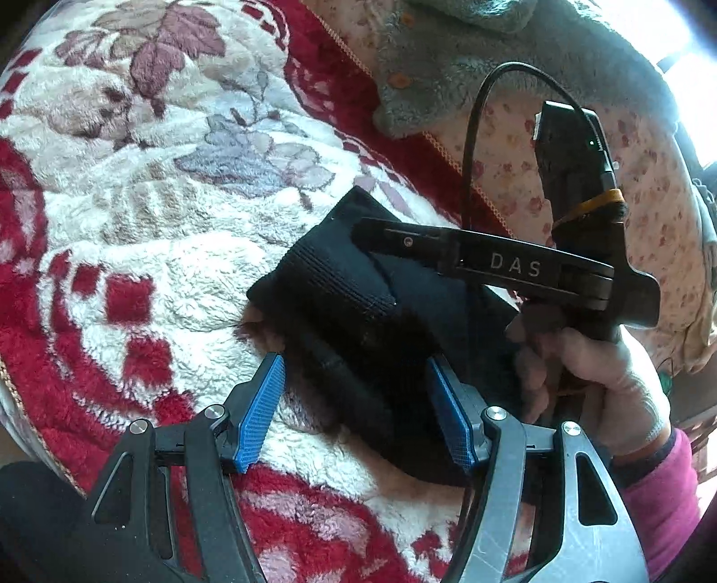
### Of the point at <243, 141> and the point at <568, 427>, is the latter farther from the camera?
No

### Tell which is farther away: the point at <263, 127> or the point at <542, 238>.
The point at <542, 238>

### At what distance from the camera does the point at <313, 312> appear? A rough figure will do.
13 cm

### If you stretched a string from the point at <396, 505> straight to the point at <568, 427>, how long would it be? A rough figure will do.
10 cm

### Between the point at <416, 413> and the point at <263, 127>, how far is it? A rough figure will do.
28 cm

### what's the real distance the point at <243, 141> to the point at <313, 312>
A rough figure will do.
18 cm

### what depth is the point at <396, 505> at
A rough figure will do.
12 cm

